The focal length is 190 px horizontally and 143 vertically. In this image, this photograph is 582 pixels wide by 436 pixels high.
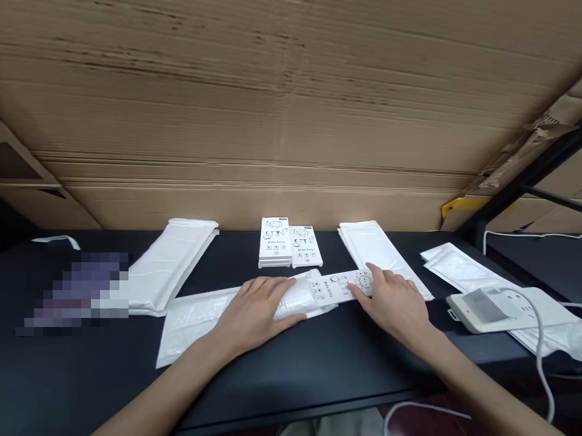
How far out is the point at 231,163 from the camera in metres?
0.391

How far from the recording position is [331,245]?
534 mm

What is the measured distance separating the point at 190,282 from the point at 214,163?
1.005 feet

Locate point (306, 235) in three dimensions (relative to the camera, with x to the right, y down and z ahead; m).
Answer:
(0.040, 0.060, 0.479)

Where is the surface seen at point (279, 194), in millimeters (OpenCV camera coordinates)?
(-27, -75, 446)

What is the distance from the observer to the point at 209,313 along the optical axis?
1.032 ft

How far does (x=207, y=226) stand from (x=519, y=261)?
866mm

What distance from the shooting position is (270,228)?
1.492ft

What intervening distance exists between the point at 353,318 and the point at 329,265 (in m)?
0.188

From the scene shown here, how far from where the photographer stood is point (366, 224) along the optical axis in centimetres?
49.1

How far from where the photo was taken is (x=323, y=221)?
0.518 metres

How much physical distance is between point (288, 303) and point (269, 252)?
125 millimetres

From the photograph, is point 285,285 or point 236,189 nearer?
point 285,285

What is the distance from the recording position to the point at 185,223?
0.460m

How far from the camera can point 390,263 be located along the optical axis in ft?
1.303

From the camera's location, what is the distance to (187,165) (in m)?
0.383

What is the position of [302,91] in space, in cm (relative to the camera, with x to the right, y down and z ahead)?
(1.9, -27.3, 29.6)

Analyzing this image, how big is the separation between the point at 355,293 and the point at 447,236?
48.0cm

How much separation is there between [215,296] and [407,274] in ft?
1.219
